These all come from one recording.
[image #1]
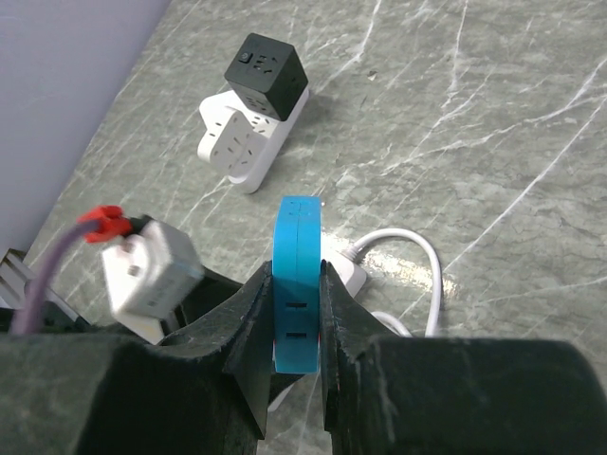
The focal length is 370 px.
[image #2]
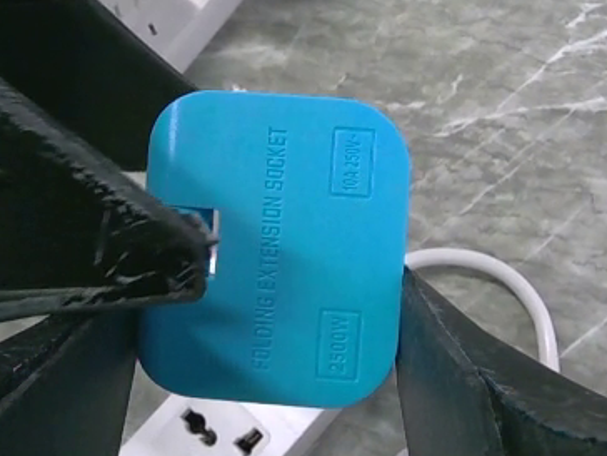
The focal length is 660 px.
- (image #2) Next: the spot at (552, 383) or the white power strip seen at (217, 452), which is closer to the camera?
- the spot at (552, 383)
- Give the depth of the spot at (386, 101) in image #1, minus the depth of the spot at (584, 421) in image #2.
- 33.3 centimetres
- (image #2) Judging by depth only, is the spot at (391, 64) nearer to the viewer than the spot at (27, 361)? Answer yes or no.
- no
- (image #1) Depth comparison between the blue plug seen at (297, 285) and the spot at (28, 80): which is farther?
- the spot at (28, 80)
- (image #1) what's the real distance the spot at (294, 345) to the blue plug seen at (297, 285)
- roughly 2.6 centimetres
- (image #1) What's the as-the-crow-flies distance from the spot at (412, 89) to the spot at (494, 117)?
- roughly 9.1 centimetres
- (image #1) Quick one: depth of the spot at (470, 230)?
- roughly 31.6 centimetres
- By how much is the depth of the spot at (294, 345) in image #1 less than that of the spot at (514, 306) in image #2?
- 13.7 centimetres
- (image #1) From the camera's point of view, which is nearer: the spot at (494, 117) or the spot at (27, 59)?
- the spot at (494, 117)
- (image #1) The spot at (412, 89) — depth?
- roughly 39.2 centimetres
